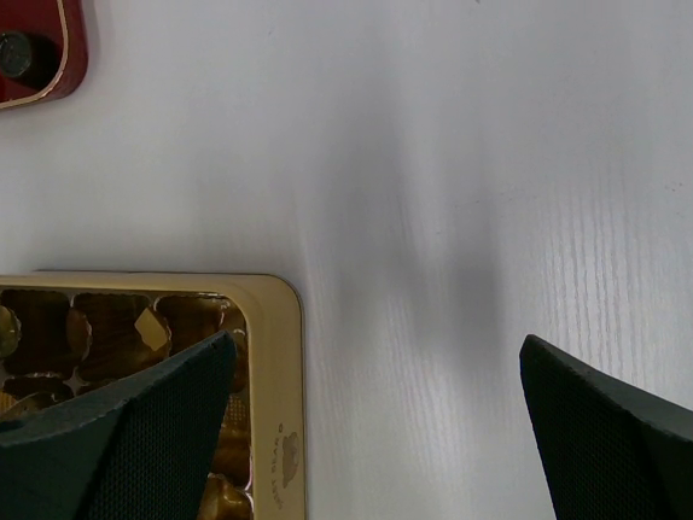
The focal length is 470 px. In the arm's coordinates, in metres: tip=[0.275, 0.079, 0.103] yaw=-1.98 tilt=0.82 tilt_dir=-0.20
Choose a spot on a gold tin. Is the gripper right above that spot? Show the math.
Gold tin: pixel (255, 509)
Going straight down, the gripper lands at: (417, 312)
Gap right in the picture: about -0.061 m
Gap up in the picture: about -0.081 m
Picture right, in the arm's axes = (cos(yaw), sin(yaw)) = (cos(-1.98), sin(-1.98)) = (-0.398, -0.917)
Picture up, in the arm's axes = (-sin(yaw), cos(yaw)) = (0.917, -0.398)
Move = gap right * picture right + gap up * picture up = -0.061 * (-0.398, -0.917) + (-0.081) * (0.917, -0.398) = (-0.050, 0.088) m
Goal = tip + move = (0.275, 0.079) + (-0.050, 0.088) = (0.225, 0.167) m
Length of the move = sqrt((-0.050)^2 + 0.088^2) = 0.101 m
Lined up (within 0.02 m)? 0.101 >= 0.02, so no
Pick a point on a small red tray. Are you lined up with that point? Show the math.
Small red tray: pixel (57, 21)
Going straight down, the gripper lands at: (417, 312)
Gap right in the picture: about -0.195 m
Gap up in the picture: about 0.153 m
Picture right, in the arm's axes = (cos(yaw), sin(yaw)) = (cos(-1.98), sin(-1.98)) = (-0.398, -0.917)
Picture up, in the arm's axes = (-sin(yaw), cos(yaw)) = (0.917, -0.398)
Move = gap right * picture right + gap up * picture up = -0.195 * (-0.398, -0.917) + 0.153 * (0.917, -0.398) = (0.218, 0.118) m
Goal = tip + move = (0.275, 0.079) + (0.218, 0.118) = (0.493, 0.197) m
Length of the move = sqrt(0.218^2 + 0.118^2) = 0.248 m
Lined up (within 0.02 m)? 0.248 >= 0.02, so no
